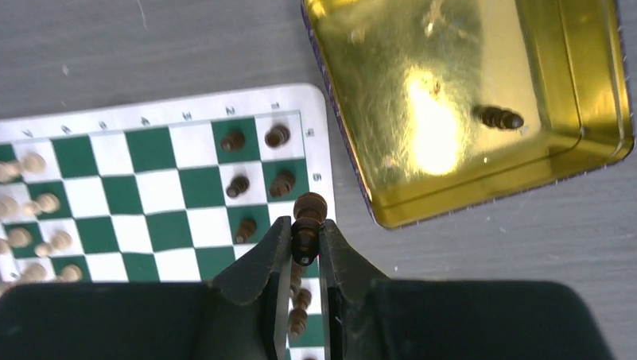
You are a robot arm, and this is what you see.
Question: Depth to the spot at pixel 407,77, please. Round it.
Answer: 26 centimeters

Question: How much distance separates the camera from the spot at pixel 146,38? Round it.
Answer: 27 centimeters

Question: Camera-to-spot at pixel 472,203 range? Round it.
Answer: 24 centimeters

Question: Is the spot at pixel 472,116 more distant from the camera than 39 centimeters? True or false?
Answer: false

Question: What's the z-distance of the spot at pixel 342,91 from the camera? Round it.
Answer: 27 centimeters

Question: Would the spot at pixel 627,198 be more than 10 centimeters from the camera in this shot? True or false?
Answer: true

Question: From the camera, how far is the spot at pixel 603,293? Round it.
Answer: 30 centimeters

